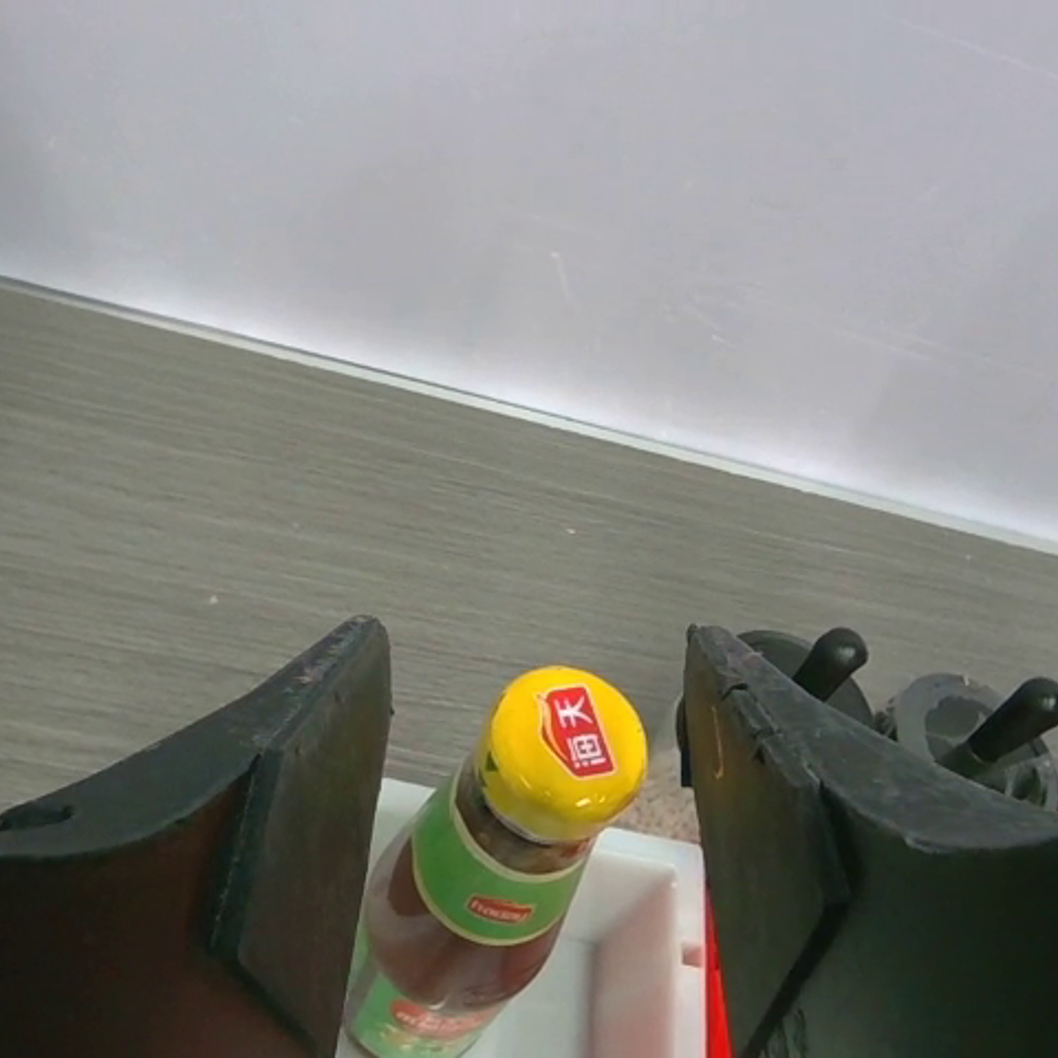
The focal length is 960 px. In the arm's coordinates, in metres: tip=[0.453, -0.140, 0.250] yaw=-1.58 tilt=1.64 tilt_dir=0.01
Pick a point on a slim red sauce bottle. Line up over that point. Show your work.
Slim red sauce bottle: pixel (477, 876)
Where the gripper would land: (428, 870)
Error right in the picture ≈ 0.009 m
Error up in the picture ≈ -0.003 m
Picture right, in the arm's axes = (cos(yaw), sin(yaw)) = (cos(-1.58), sin(-1.58)) = (-0.009, -1.000)
Picture up, in the arm's axes = (-sin(yaw), cos(yaw)) = (1.000, -0.009)
Move = error right × picture right + error up × picture up = 0.009 × (-0.009, -1.000) + (-0.003) × (1.000, -0.009) = (-0.003, -0.009) m
Target = tip + move = (0.453, -0.140) + (-0.003, -0.009) = (0.450, -0.149) m
Distance to move = √((-0.003)² + (-0.009)²) = 0.009 m
Already lined up (within 0.02 m)? 0.009 < 0.02, so yes
